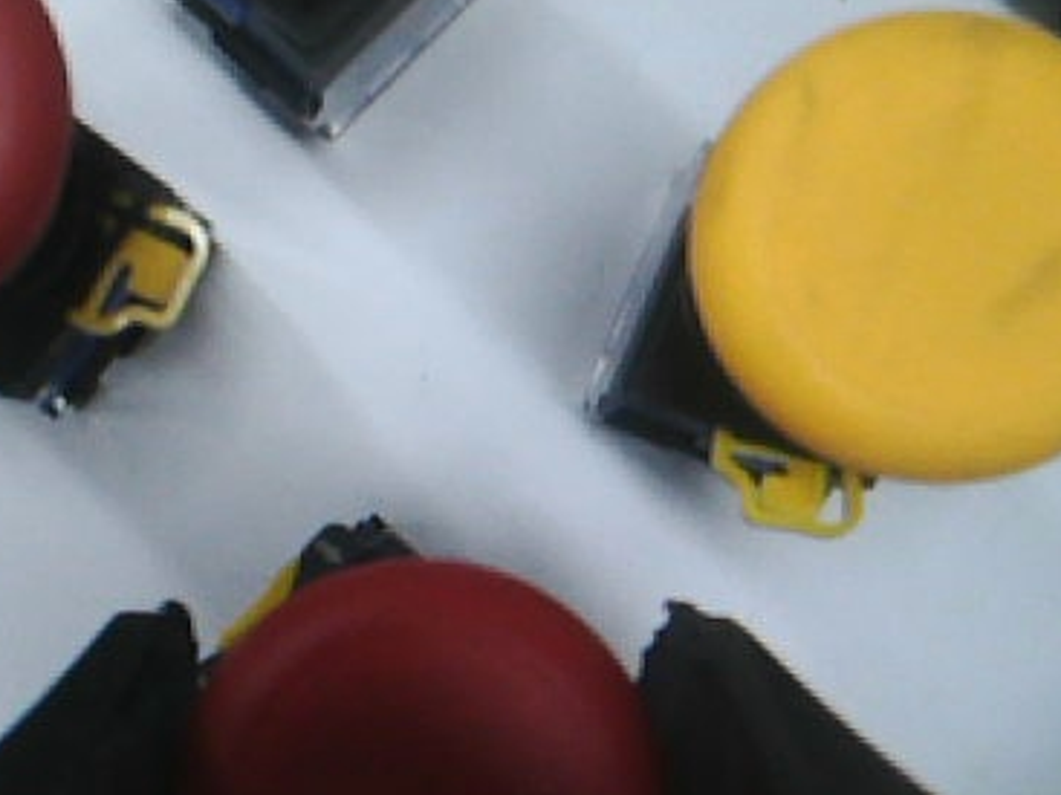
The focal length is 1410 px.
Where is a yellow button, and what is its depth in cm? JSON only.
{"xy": [935, 232], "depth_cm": 11.0}
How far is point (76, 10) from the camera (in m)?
0.187
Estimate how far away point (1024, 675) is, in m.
0.183
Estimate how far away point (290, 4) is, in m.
0.151
